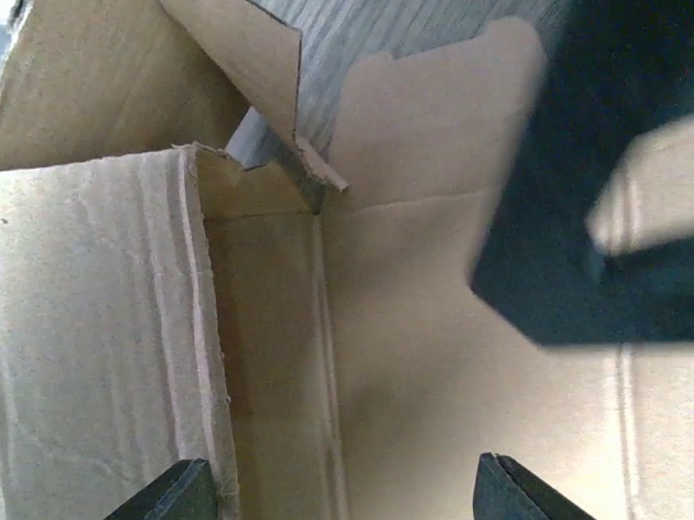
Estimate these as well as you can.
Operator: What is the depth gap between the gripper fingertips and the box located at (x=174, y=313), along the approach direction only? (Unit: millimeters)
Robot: 11 millimetres.
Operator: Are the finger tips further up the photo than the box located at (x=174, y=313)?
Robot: No.
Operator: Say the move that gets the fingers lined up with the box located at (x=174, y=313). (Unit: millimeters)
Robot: 31 millimetres to the left / 31 millimetres up.
